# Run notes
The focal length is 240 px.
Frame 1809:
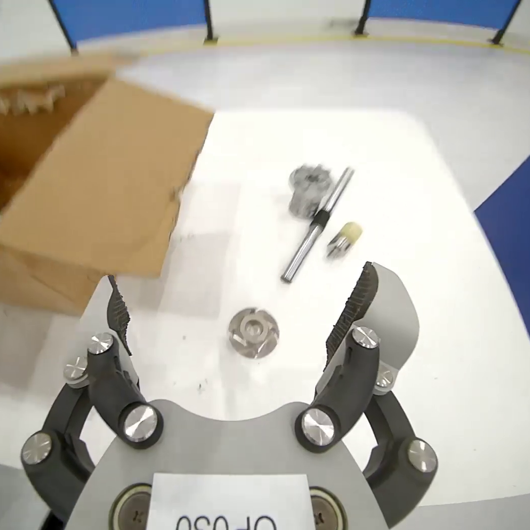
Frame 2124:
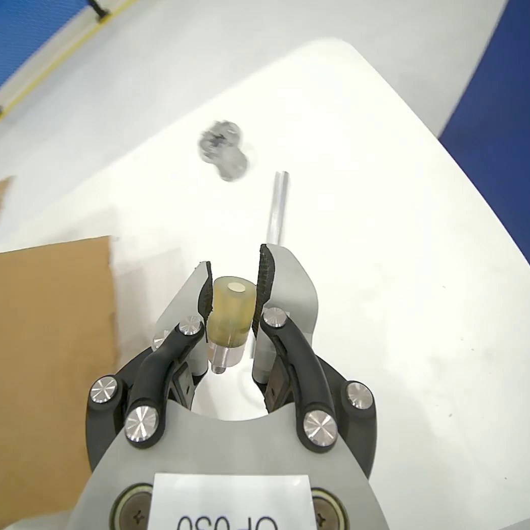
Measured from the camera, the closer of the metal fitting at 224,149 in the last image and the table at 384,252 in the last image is the table.
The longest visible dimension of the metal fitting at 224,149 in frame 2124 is 7 centimeters.
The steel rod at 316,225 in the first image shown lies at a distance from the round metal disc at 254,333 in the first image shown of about 16 centimeters.
